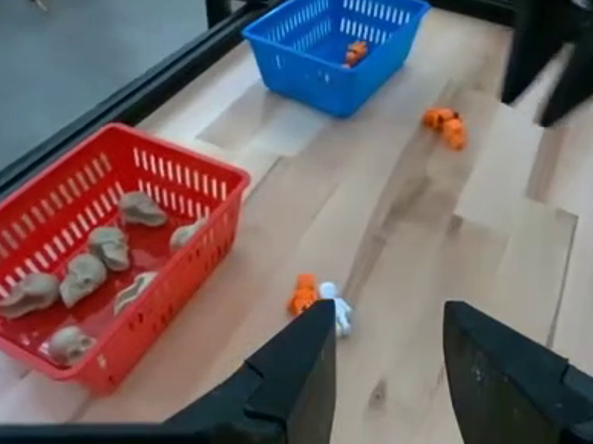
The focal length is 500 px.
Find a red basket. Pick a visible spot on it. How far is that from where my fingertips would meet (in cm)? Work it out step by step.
Where the fingertips would meet: at (392, 322), depth ~ 11.0 cm
Red basket: at (26, 238), depth ~ 29.3 cm
Forward = object depth - fingertip depth = 29.3 - 11.0 = 18.3 cm
Right of the fingertips ~ -20.0 cm
Down from the fingertips ~ -1.8 cm
Distance = sqrt(forward**2 + right**2 + down**2) = sqrt(18.3**2 + (-20.0)**2 + (-1.8)**2) = 27.2 cm
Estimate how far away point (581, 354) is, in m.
0.298
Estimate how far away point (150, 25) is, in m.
2.216
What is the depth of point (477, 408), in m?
0.086
